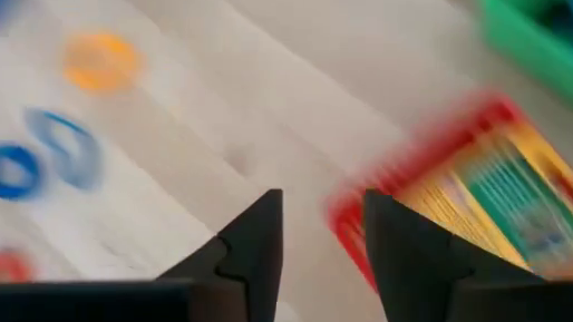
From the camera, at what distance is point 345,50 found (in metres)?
0.26

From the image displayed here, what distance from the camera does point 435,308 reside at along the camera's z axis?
2.59 inches

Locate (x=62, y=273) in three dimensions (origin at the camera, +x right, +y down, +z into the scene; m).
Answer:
(-0.176, 0.089, 0.291)

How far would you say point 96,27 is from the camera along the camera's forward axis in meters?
0.30

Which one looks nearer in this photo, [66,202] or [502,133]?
[502,133]

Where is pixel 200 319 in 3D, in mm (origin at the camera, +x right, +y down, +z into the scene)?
(-8, 15, 36)

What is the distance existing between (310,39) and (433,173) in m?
0.13

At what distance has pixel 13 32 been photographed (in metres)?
0.32

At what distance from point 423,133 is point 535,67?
0.08 meters

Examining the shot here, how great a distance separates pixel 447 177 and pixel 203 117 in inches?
6.90

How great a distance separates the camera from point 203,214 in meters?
0.27

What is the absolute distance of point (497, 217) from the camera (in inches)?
7.72

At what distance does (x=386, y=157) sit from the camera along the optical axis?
24.6cm

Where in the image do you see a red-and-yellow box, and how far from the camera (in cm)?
[496,207], 19.5 cm

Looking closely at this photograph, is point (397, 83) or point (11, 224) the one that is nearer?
point (397, 83)

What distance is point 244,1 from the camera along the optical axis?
0.900ft

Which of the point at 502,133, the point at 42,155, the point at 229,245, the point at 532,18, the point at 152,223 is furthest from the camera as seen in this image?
the point at 42,155

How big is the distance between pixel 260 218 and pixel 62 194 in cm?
27.6
